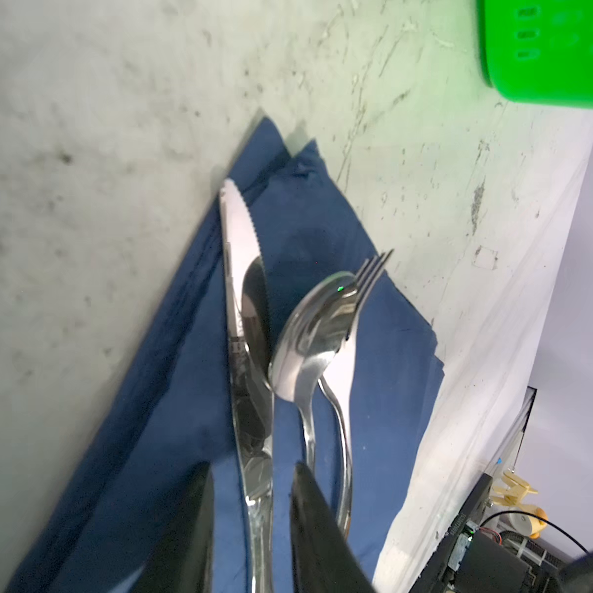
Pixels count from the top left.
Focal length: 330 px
If the navy napkin at x=167, y=425 had to be moved to sit on the centre marker, should it go right or left?
Answer: Right.
For someone being photographed and looking back at this camera, is the navy napkin at x=167, y=425 on their right or left?
Answer: Right.
